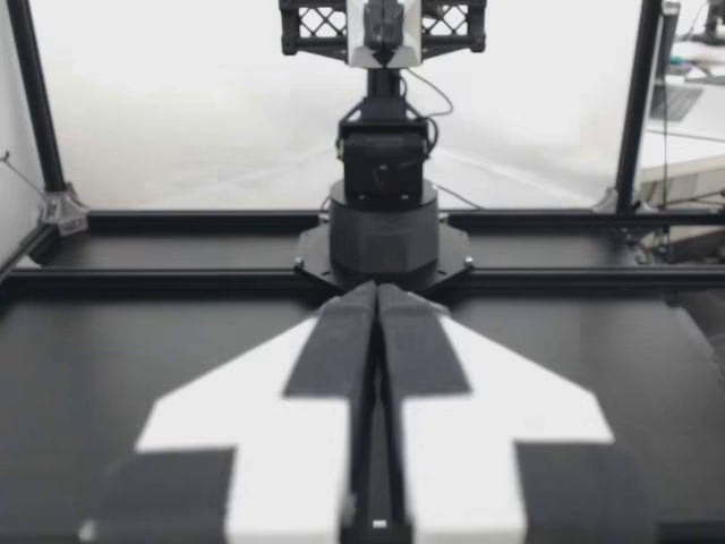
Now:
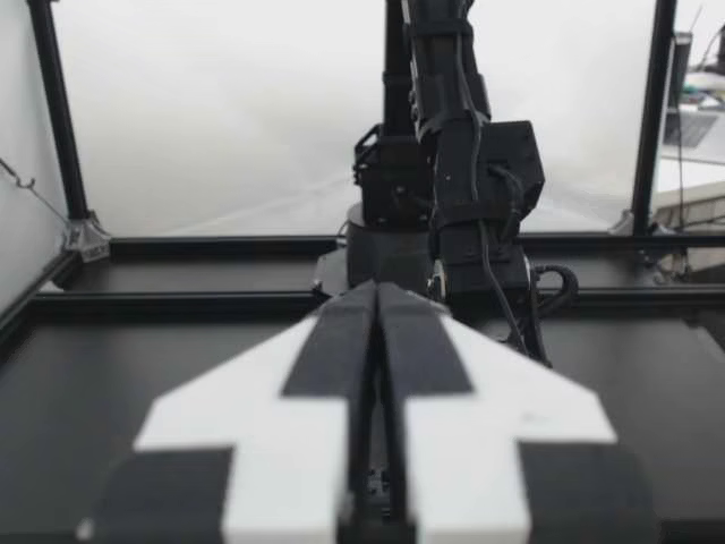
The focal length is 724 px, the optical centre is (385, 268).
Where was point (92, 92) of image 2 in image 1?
[67, 60]
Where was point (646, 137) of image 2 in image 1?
[631, 119]
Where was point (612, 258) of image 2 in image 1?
[594, 236]
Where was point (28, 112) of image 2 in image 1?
[1, 82]
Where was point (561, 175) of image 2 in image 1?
[548, 151]
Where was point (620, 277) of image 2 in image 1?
[601, 255]
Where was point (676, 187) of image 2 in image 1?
[661, 163]
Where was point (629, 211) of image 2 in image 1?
[613, 189]
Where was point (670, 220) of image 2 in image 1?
[652, 191]
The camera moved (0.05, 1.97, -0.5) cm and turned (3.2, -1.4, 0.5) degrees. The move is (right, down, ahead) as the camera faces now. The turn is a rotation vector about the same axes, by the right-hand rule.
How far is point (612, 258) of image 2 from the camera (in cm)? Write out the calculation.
Same point in image 1: (594, 236)
Lens distortion: small
Corrected for the turn = (594, 236) rotated by (-3.2, 1.4, -0.5) degrees = (613, 274)
Disparity in y = 274 - 258 = 16 px
Pixels from centre = 274 - 268 = 6 px
Depth = (focal length * move down - pixels from centre * move ahead) / disparity = (724 * 1.97 - 6 * (-0.5)) / 16 = (1426.28 - (-3)) / 16 = 1429.28 / 16 = 89.3 cm
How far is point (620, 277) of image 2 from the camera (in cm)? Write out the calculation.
Same point in image 1: (601, 255)
Lens distortion: small
Corrected for the turn = (601, 255) rotated by (-3.2, 1.4, -0.5) degrees = (621, 294)
Disparity in y = 294 - 277 = 17 px
Pixels from centre = 294 - 268 = 26 px
Depth = (focal length * move down - pixels from centre * move ahead) / disparity = (724 * 1.97 - 26 * (-0.5)) / 17 = (1426.28 - (-13)) / 17 = 1439.28 / 17 = 84.7 cm
